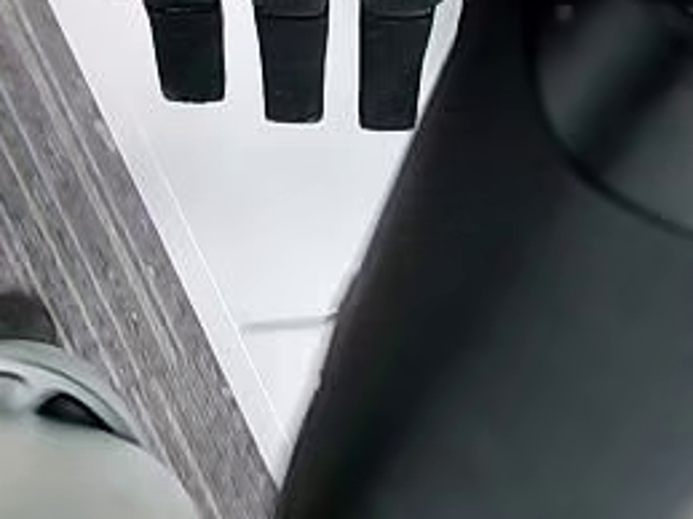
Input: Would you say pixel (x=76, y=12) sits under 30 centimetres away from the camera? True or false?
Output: false
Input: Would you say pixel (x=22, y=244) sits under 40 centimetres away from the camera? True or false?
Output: false
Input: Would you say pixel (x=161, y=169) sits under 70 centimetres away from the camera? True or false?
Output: true
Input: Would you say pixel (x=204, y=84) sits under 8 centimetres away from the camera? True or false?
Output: false
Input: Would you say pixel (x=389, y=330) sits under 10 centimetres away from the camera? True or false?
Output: true
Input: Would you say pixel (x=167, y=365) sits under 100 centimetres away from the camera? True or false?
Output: true
